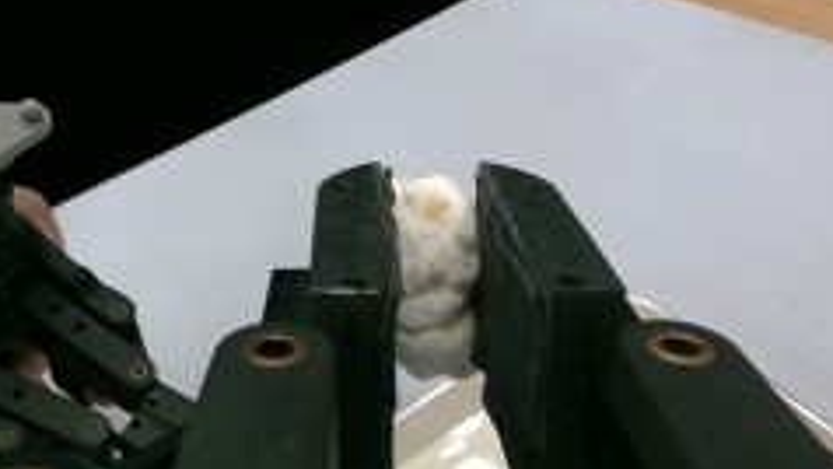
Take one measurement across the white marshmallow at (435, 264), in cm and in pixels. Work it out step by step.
Real span: about 2.8 cm
Opposite edges: (435, 176), (435, 376)
Span in pixels = 376 - 176 = 200 px
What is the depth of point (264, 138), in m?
0.54
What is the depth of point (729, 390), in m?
0.06
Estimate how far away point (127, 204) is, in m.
0.52
